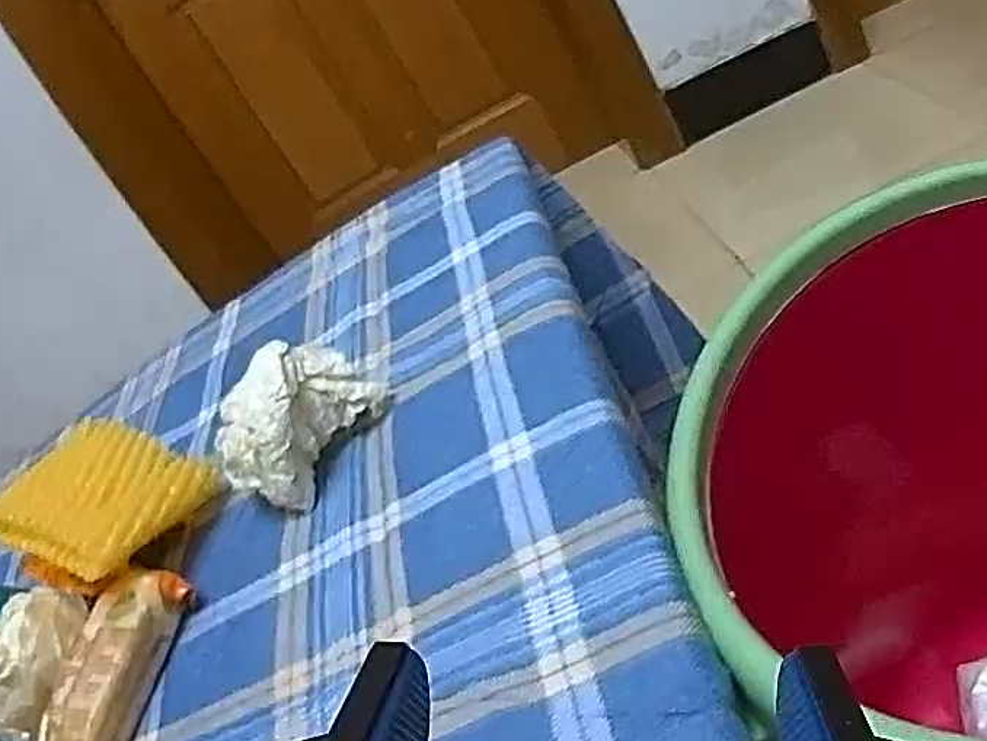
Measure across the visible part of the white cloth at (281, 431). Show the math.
Actual size ≈ 6.2 cm
Endpoints: (237, 491), (339, 354)
Apparent size = sqrt((339 - 237)^2 + (491 - 354)^2) = 171 px
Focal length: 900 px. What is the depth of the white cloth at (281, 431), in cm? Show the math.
Depth = focal length * actual size / apparent size = 900 * 6.2 / 171 = 32.6 cm
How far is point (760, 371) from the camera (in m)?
0.29
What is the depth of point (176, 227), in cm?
158.3
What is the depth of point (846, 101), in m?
1.58
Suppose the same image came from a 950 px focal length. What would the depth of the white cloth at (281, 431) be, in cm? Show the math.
Depth = focal length * actual size / apparent size = 950 * 6.2 / 171 = 34.4 cm
